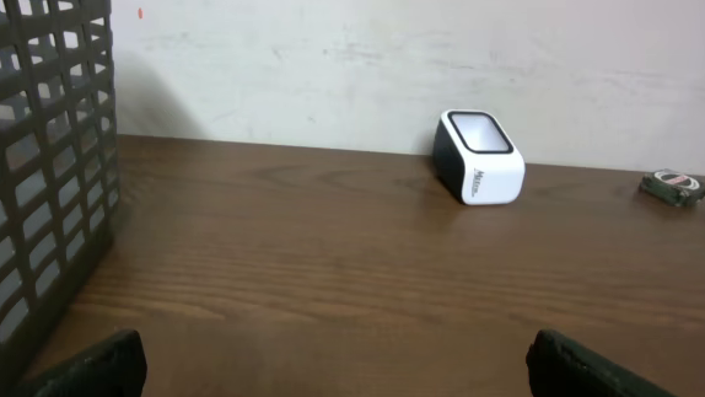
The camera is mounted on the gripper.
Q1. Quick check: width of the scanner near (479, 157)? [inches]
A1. 4.7 in

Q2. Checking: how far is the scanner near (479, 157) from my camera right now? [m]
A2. 0.482 m

